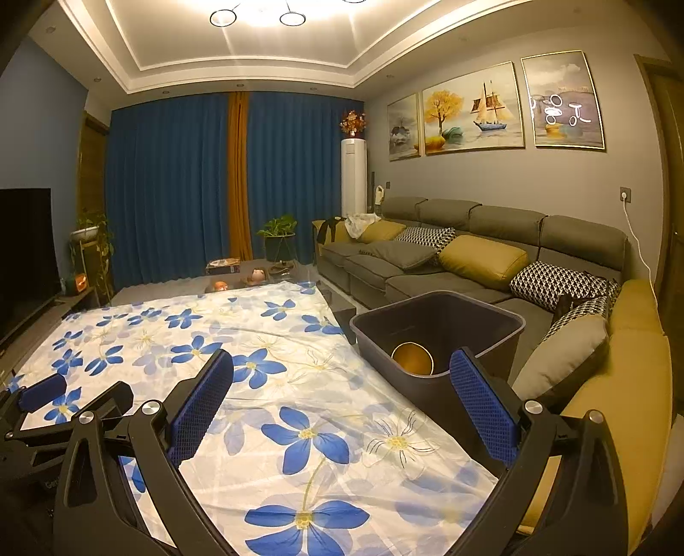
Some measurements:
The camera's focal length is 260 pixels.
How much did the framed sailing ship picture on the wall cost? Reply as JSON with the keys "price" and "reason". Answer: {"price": null, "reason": "The photo doesn't show what the picture cost, so I can't tell."}
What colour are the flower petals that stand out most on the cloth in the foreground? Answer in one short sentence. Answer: The most prominent petals are blue.
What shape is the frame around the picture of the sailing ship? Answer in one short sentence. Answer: The frame is rectangular.
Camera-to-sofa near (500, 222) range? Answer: 164 cm
